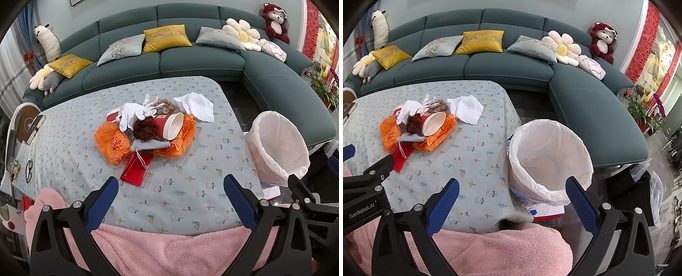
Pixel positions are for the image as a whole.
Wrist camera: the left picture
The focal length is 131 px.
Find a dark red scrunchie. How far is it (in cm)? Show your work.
Location: (146, 127)
Edge pixels: (142, 120), (148, 140)
Apparent size = √((148 - 142)² + (140 - 120)²) = 21 px
True size ≈ 5.7 cm
Depth = focal length × true size / apparent size = 131 × 5.7 / 21 = 35.6 cm
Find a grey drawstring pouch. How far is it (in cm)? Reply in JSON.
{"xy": [148, 145], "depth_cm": 31.5}
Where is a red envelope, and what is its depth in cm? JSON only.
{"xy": [138, 168], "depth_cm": 31.6}
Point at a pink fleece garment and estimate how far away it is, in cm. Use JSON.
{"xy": [169, 250], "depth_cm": 18.6}
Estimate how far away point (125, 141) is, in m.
0.333
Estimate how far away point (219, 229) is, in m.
0.215
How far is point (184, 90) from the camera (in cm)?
49.4
